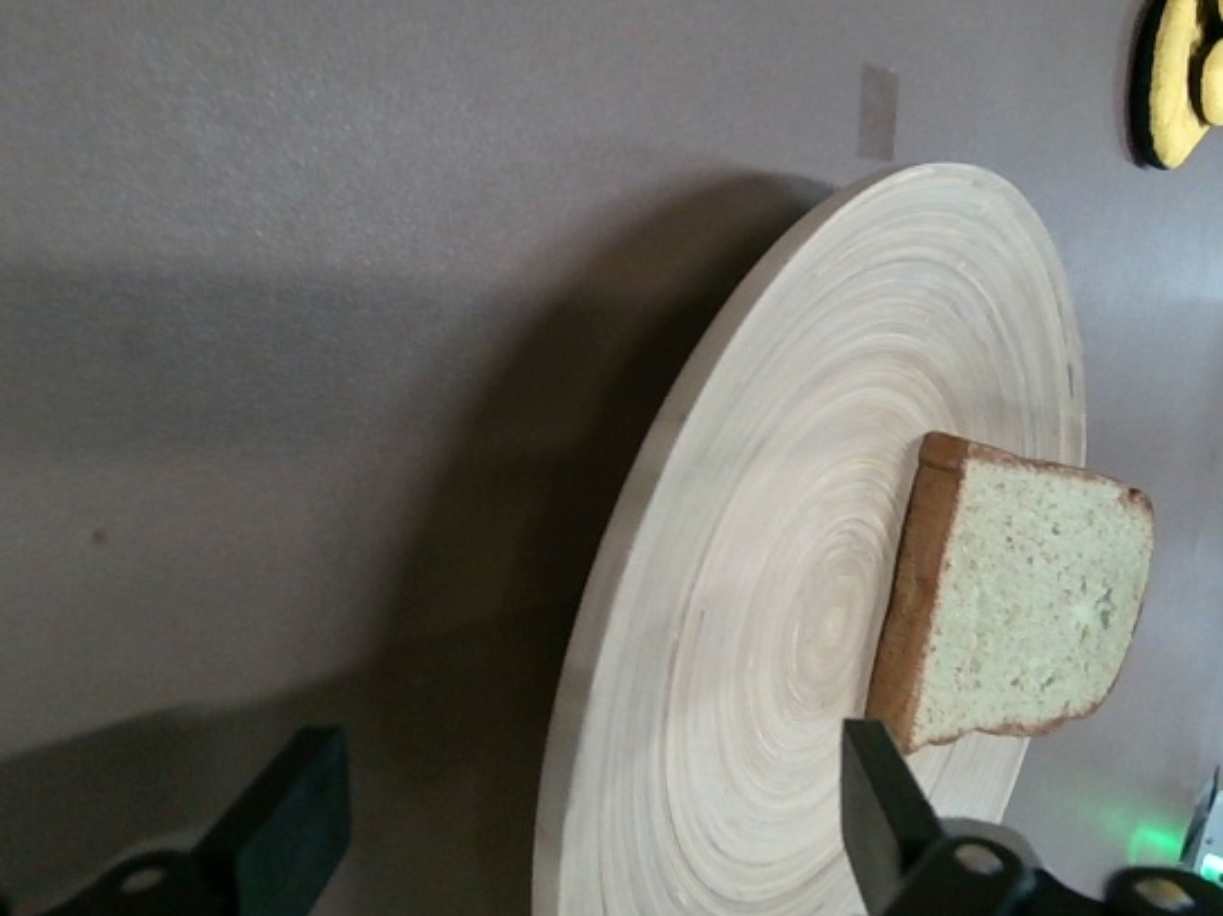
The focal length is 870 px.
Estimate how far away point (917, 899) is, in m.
0.097
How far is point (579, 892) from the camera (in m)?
0.183
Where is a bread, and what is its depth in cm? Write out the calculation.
Location: (1020, 567)
Edges: (987, 731), (1044, 462)
Apparent size = sqrt((1044 - 987)**2 + (731 - 462)**2) = 275 px
True size ~ 11.0 cm
Distance = focal length * true size / apparent size = 870 * 11.0 / 275 = 34.8 cm
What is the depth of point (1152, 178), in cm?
52.2
